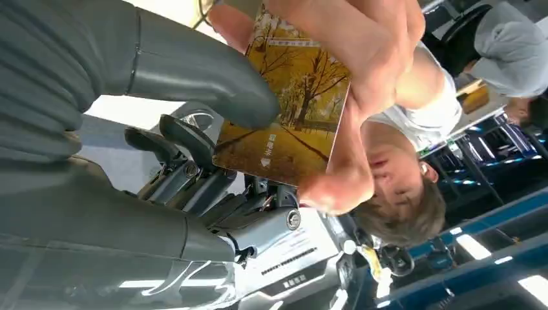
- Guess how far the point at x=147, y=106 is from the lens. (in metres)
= 0.561
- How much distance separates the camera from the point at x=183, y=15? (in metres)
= 0.413
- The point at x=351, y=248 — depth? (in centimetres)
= 176.3
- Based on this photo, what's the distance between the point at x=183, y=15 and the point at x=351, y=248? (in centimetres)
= 168.4
